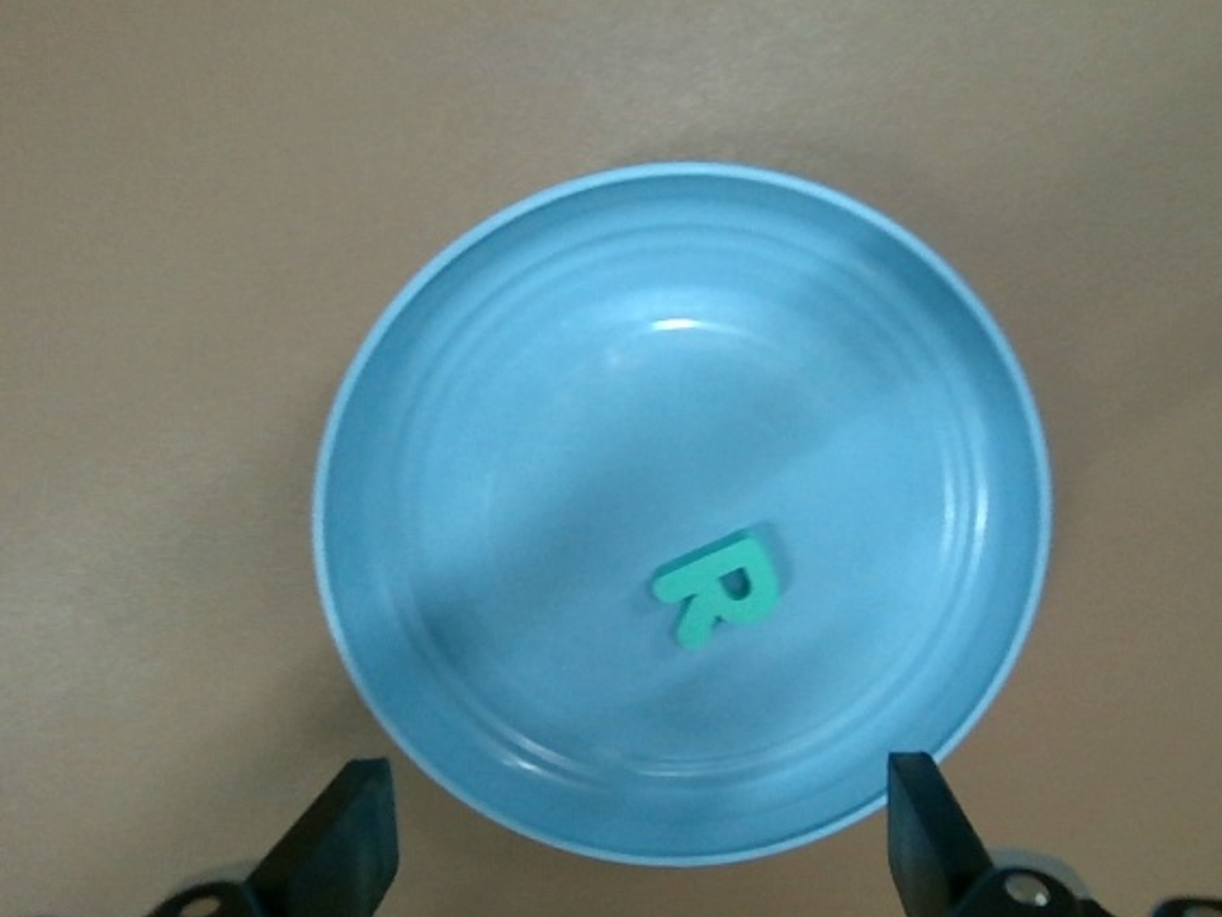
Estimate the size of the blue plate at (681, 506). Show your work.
Real size ≈ 19.5 cm
Edges: (315, 514), (1047, 514)
Apparent size = 1047 − 315 = 732 px
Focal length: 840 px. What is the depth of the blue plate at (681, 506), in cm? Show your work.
Depth = focal length × real size ÷ apparent size = 840 × 19.5 ÷ 732 = 22.4 cm
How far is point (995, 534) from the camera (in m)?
0.24
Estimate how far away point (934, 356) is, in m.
0.23
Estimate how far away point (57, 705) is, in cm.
25.2
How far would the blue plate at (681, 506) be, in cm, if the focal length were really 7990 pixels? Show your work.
Depth = focal length × real size ÷ apparent size = 7990 × 19.5 ÷ 732 = 212.8 cm
